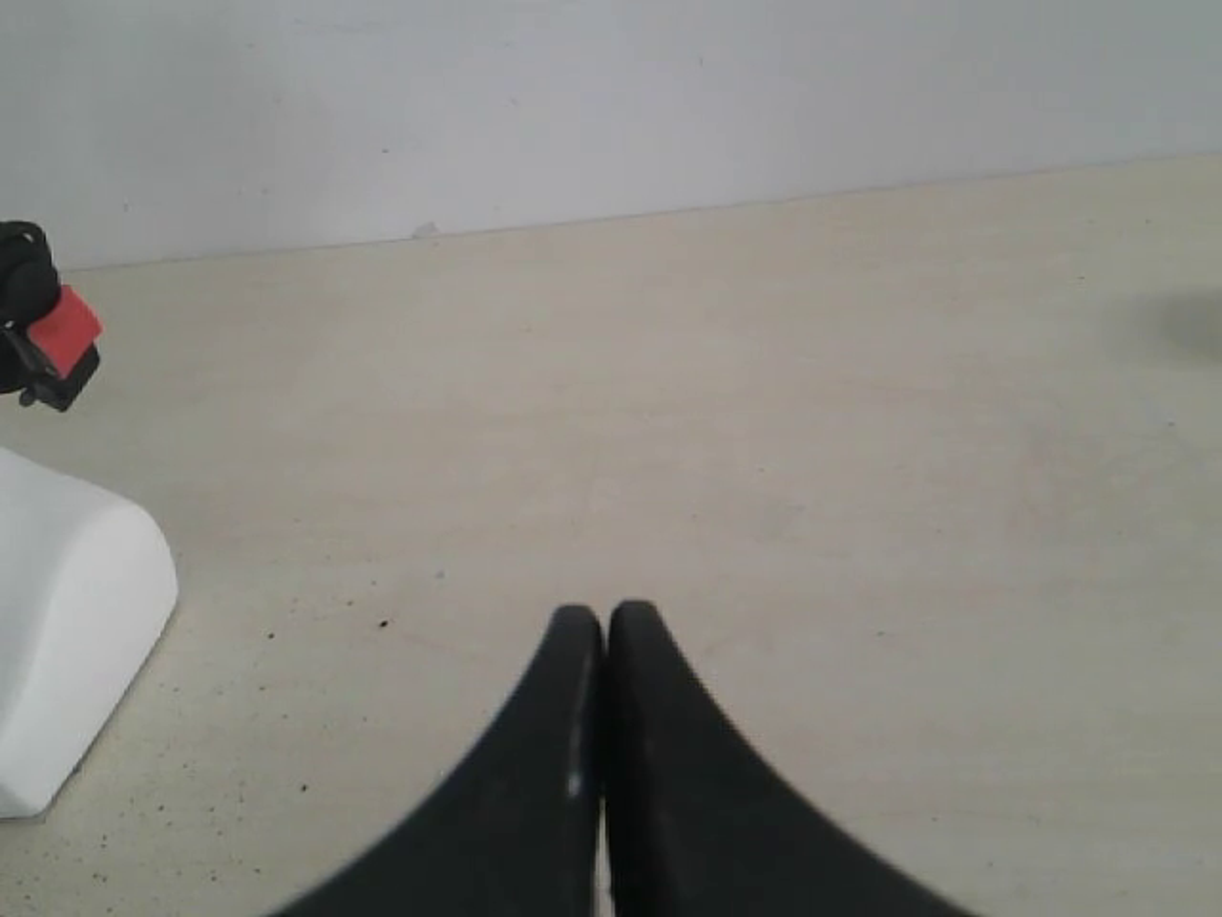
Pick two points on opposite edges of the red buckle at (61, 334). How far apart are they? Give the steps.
True span ≈ 2.2 cm
Opposite edges: (45, 354), (87, 305)
Span in the image = √((87 - 45)² + (354 - 305)²) = 65 px
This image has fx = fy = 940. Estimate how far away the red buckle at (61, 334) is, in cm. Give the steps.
Depth = focal length × true span / span in the image = 940 × 2.2 / 65 = 31.8 cm
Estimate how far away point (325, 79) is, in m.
0.631
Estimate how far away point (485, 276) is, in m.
0.635
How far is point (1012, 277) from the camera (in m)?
0.533
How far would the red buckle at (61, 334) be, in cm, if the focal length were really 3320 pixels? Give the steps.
Depth = focal length × true span / span in the image = 3320 × 2.2 / 65 = 112.4 cm
